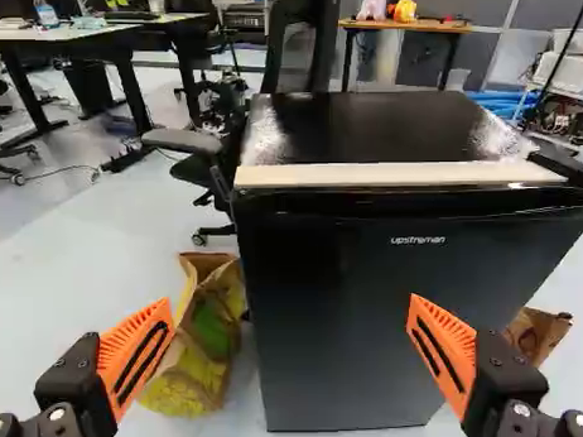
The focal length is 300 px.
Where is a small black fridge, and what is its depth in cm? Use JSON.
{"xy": [374, 200], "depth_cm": 35.8}
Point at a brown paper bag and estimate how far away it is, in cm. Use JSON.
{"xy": [536, 330], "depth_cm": 81.2}
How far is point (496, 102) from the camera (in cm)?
267.7
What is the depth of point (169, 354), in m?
0.774
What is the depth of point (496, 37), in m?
2.549
